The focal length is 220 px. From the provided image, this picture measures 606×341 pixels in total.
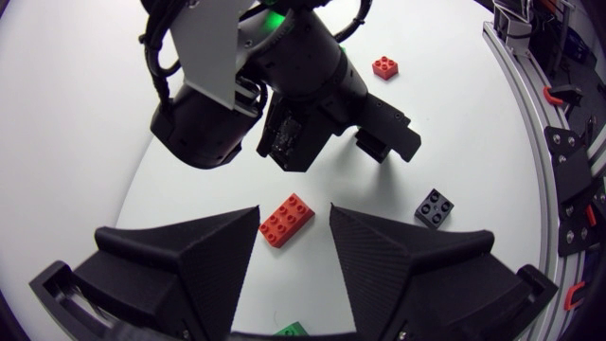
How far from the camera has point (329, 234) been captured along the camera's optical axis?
0.232 metres

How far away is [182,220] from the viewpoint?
1.115 feet

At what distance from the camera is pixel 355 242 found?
0.078m

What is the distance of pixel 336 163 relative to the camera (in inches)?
10.82

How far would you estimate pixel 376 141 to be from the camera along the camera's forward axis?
17.4cm

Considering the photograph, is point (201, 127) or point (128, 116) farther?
point (128, 116)

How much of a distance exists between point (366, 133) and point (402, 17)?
416 millimetres

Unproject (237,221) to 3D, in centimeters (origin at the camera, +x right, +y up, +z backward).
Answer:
(-2.2, -2.7, -8.2)

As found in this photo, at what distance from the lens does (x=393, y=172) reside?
0.236m

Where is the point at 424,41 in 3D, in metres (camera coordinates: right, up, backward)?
(0.257, 0.220, -0.320)

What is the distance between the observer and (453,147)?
0.214 metres

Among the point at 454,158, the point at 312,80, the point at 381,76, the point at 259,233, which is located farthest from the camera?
the point at 381,76

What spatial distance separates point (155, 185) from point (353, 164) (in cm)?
44.1

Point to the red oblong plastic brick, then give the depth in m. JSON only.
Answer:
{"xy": [286, 221], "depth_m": 0.241}

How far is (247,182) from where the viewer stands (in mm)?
321

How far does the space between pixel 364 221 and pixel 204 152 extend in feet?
0.338

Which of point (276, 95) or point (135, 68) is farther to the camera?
point (135, 68)

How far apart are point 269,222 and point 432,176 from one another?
0.659 ft
